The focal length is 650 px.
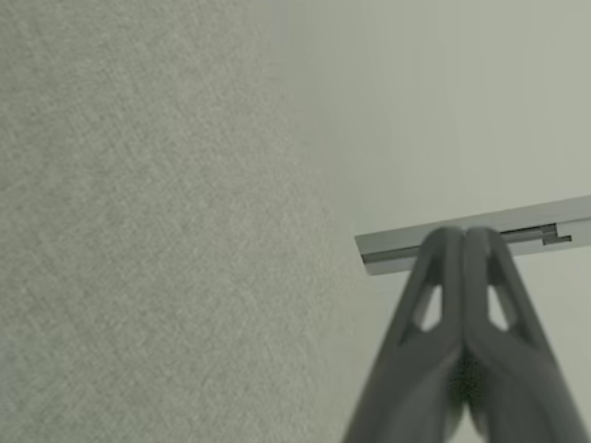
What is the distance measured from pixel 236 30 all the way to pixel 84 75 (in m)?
0.138

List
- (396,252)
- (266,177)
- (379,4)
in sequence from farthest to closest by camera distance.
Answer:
1. (396,252)
2. (379,4)
3. (266,177)

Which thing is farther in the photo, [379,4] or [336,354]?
[379,4]

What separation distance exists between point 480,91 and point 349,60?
15.0cm

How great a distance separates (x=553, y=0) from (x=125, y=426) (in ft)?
1.898

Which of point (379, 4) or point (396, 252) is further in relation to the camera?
point (396, 252)

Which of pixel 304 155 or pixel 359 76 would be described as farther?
pixel 359 76

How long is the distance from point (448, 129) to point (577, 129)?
14.6 cm

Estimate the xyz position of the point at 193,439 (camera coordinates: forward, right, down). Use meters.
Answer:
(0.262, -0.036, 0.081)

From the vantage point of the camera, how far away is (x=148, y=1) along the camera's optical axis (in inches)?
11.61

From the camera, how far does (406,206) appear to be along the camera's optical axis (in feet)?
2.578

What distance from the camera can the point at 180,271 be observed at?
275 millimetres

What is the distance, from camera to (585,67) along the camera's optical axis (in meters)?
0.637

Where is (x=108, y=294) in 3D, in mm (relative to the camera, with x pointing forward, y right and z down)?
(240, -59, 24)

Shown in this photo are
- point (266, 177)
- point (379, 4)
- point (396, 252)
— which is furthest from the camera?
point (396, 252)

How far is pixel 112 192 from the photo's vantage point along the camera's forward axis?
25.2 cm

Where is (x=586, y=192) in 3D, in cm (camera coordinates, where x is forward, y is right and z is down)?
(69.8, 33.2, -3.3)

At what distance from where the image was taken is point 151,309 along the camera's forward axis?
0.840 ft

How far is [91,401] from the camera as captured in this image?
0.225 meters

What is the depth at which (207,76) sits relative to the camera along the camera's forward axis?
0.328m

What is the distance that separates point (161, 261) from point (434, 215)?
1.801 feet

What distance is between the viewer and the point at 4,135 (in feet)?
0.711

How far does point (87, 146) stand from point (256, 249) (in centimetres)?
11.0
